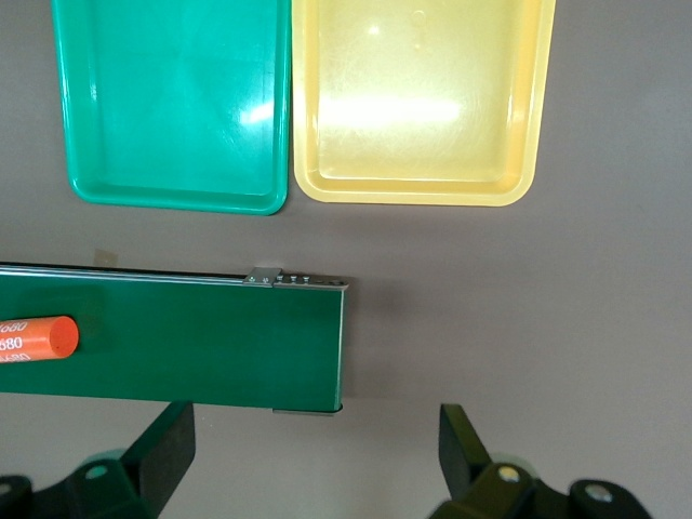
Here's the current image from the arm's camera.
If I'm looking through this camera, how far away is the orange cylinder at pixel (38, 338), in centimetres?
The camera is 44.2 cm from the orange cylinder at pixel (38, 338).
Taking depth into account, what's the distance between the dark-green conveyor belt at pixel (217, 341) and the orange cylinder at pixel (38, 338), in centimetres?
They're about 18.6 cm apart.
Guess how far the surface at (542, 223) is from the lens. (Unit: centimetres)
The depth is 49.4 cm.
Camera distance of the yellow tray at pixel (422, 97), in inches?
Somewhere near 18.3 in.
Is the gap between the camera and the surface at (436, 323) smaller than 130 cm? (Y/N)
Y
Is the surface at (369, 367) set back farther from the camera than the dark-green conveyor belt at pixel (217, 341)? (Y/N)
Y
